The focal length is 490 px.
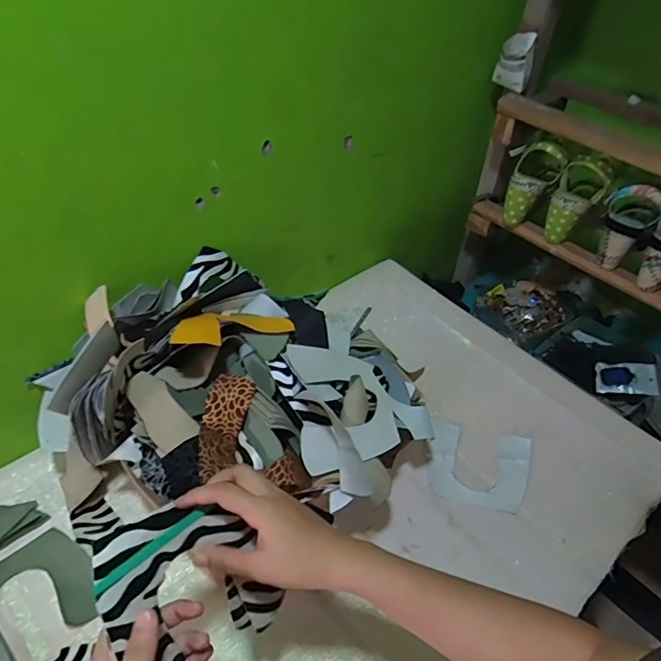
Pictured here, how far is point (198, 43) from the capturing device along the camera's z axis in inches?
20.52

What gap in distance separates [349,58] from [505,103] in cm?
30.6

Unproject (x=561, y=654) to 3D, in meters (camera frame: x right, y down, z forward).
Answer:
(0.160, 0.225, 0.326)

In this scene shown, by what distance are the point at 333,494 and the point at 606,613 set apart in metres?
1.104

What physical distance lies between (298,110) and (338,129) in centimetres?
8.5

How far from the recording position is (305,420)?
0.539 metres

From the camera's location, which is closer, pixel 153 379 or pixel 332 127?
pixel 153 379

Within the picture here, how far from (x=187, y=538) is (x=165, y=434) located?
0.558ft

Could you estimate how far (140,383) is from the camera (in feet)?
1.764

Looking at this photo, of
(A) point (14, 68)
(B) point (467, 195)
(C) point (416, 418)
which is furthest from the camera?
(B) point (467, 195)

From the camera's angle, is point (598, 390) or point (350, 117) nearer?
point (350, 117)

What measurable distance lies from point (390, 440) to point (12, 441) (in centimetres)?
49.5

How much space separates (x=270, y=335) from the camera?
57.3cm

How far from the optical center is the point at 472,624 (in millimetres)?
343

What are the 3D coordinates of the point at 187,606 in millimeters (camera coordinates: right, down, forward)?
(-101, 196, 341)

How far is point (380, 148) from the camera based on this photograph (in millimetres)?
818

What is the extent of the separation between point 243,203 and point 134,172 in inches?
6.15

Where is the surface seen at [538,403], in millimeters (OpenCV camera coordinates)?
(325, 113, 746)

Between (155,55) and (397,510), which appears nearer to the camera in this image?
(155,55)

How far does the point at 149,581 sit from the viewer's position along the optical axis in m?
0.340

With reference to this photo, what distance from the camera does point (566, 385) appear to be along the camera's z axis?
741mm

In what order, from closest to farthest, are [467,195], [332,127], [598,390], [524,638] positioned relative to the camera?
[524,638], [332,127], [598,390], [467,195]

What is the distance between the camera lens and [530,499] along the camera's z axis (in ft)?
2.108
